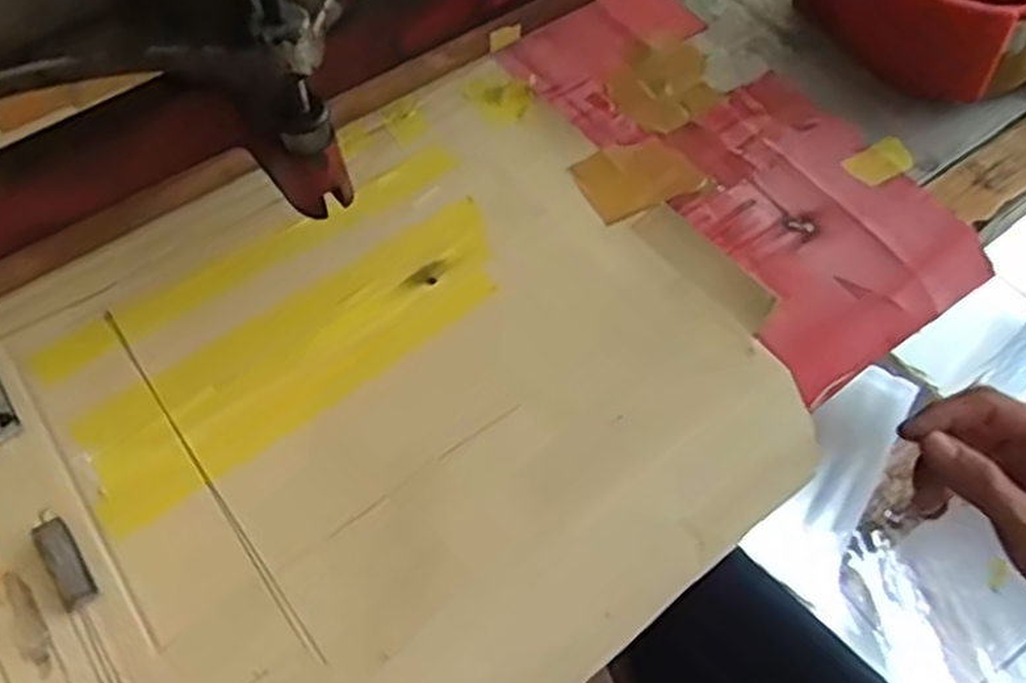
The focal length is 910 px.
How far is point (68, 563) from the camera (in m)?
0.34
